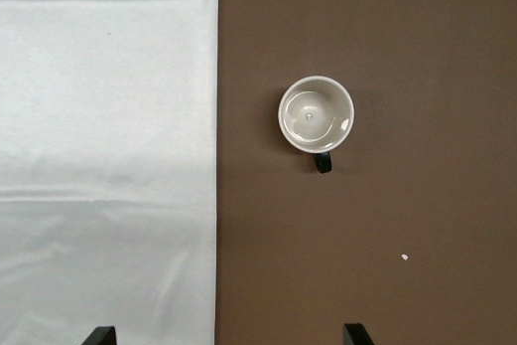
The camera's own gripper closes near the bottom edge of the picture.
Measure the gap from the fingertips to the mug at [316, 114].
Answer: 0.443 meters
